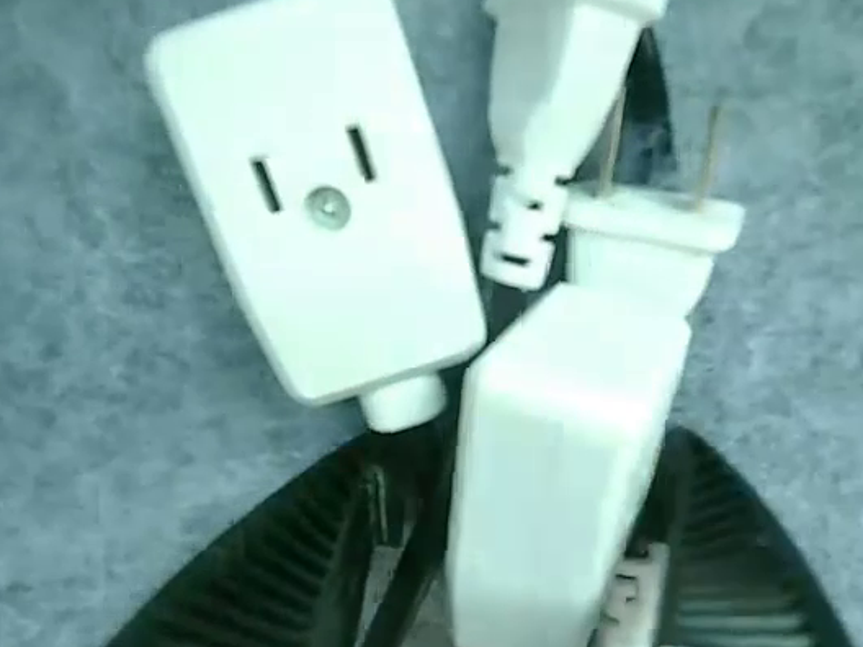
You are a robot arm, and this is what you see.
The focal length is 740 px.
**What gripper opening do I need for the socket?
[A] 9.8 cm
[B] 2.9 cm
[C] 17.9 cm
[D] 5.4 cm**
[B] 2.9 cm

**How long would the socket be if I held it up to a ruler?
[A] 5.5 cm
[B] 2.5 cm
[C] 3.7 cm**
[A] 5.5 cm

**how far away is the socket from the camera in this shot
[A] 8.8 cm
[B] 4.3 cm**
[A] 8.8 cm

**please estimate depth for the plug
[A] 14.5 cm
[B] 8.0 cm**
[B] 8.0 cm

